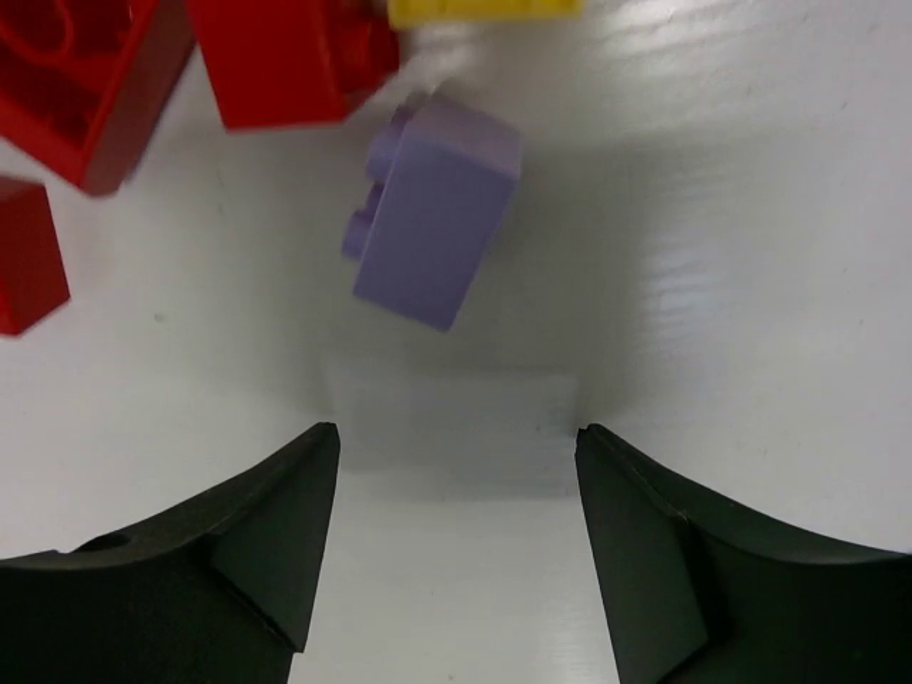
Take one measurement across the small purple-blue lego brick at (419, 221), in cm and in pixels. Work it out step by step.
True size ≈ 4.0 cm
Opposite edges: (384, 305), (468, 109)
Size in pixels = √((468 - 384)² + (305 - 109)²) = 213 px
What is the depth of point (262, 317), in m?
0.140
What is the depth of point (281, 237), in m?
0.127
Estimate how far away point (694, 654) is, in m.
0.074
